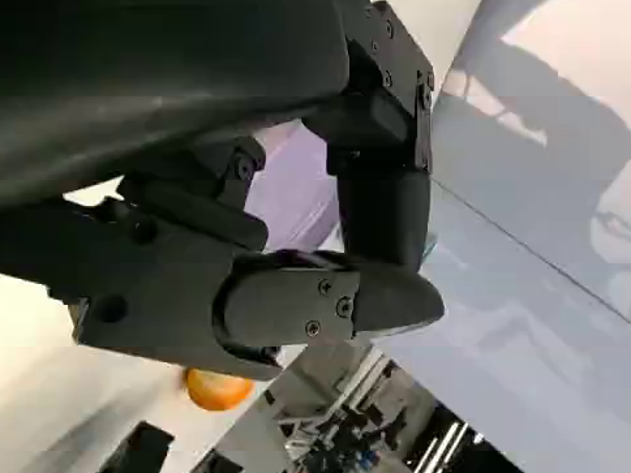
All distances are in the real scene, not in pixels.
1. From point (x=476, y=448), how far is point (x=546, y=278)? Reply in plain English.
It comes to 137.2 inches.
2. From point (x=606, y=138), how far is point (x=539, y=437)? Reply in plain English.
It comes to 20.5 inches.
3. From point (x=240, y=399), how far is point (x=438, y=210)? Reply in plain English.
It comes to 15.9 inches.
